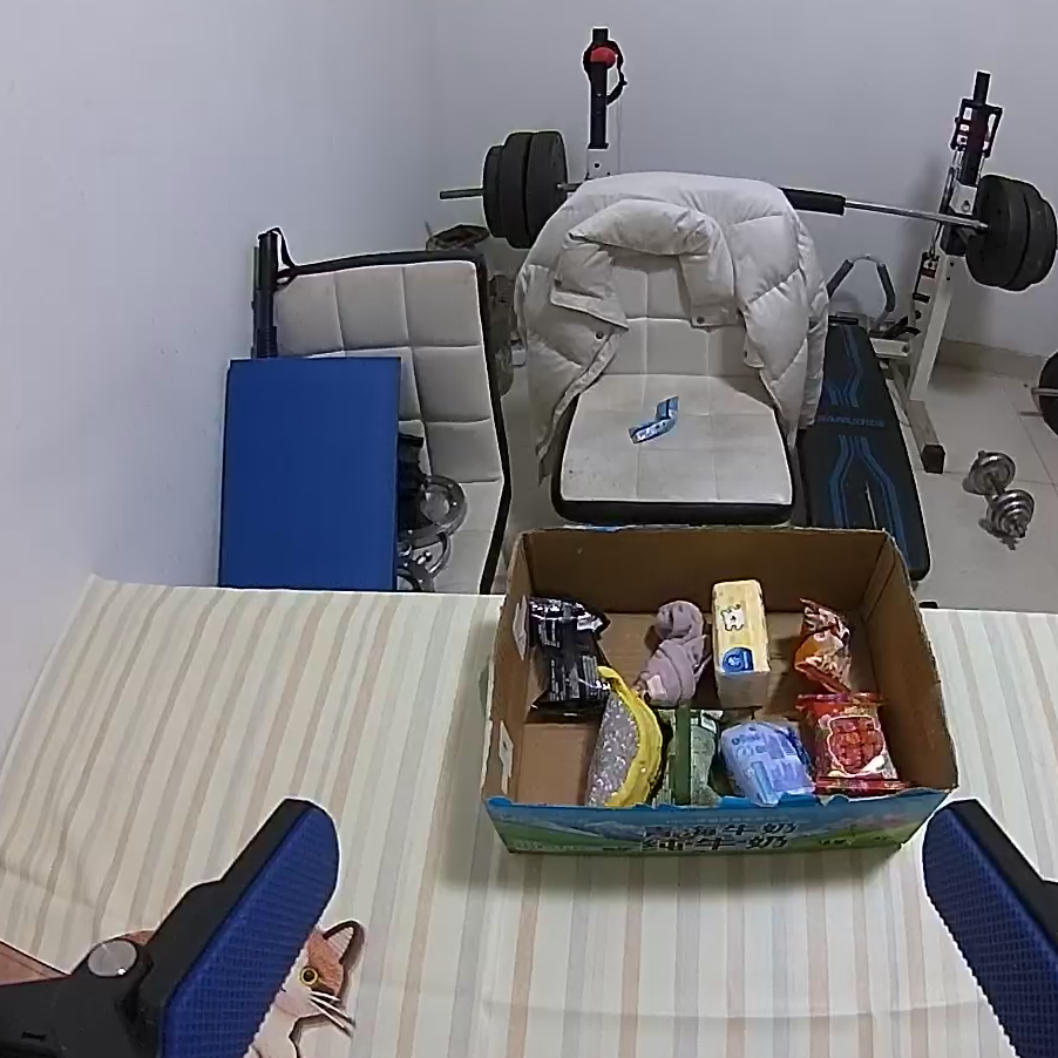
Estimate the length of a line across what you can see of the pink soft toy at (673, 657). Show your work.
Actual size ≈ 9.7 cm
Edge pixels: (659, 707), (690, 601)
Size in pixels = sqrt((690 - 659)^2 + (707 - 601)^2) = 110 px
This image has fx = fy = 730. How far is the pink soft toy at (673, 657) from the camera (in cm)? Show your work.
Depth = focal length * actual size / size in pixels = 730 * 9.7 / 110 = 64.4 cm
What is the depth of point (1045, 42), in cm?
135.5
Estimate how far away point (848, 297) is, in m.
2.033
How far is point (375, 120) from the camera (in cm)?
130.6
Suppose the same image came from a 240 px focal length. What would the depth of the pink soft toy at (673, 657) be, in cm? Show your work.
Depth = focal length * actual size / size in pixels = 240 * 9.7 / 110 = 21.2 cm
